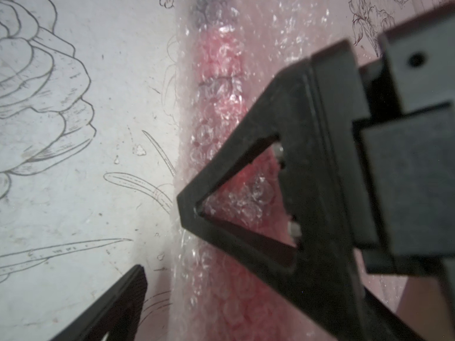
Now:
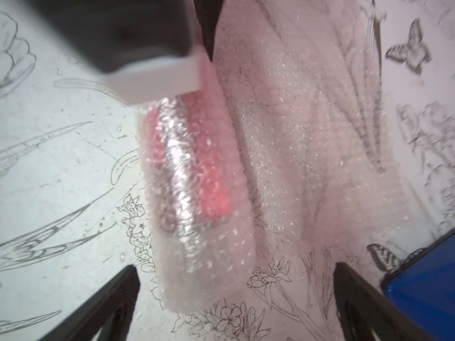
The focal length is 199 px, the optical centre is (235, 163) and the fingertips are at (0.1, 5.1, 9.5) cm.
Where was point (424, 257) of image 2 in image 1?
out of view
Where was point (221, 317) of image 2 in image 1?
out of view
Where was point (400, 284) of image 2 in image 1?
out of view
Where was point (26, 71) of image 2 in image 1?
[77, 147]
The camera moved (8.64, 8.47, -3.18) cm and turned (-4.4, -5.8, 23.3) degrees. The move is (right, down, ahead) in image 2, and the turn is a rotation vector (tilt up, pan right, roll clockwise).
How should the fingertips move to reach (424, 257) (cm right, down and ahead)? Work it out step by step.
Same point in image 1: out of view, so can't triangulate
Depth ≈ 21.4 cm
Right of the camera ≈ 20.4 cm
Down from the camera ≈ 9.4 cm
Offset = (right, down, depth) - fingertips = (20.4, 9.4, 21.4) - (0.1, 5.1, 9.5) = (20.3, 4.3, 11.9) cm
If I closed now, would that point be between the fingertips? no
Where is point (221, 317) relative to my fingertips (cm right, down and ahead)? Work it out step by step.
Same point in image 1: out of view, so can't triangulate
Depth ≈ 16.3 cm
Right of the camera ≈ -1.2 cm
Down from the camera ≈ 11.8 cm
Offset = (right, down, depth) - fingertips = (-1.2, 11.8, 16.3) - (0.1, 5.1, 9.5) = (-1.3, 6.7, 6.8) cm
If I closed now, would that point be between the fingertips? no
